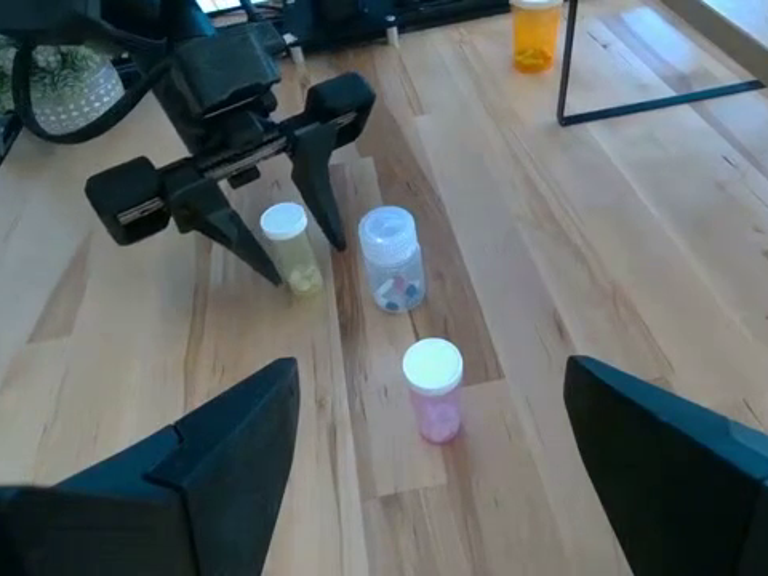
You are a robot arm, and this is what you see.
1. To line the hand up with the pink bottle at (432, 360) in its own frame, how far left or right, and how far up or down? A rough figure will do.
Right: 1 cm, down: 5 cm
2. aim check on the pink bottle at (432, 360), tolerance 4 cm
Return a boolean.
False
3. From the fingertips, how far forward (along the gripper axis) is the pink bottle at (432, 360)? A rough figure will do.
Around 11 cm
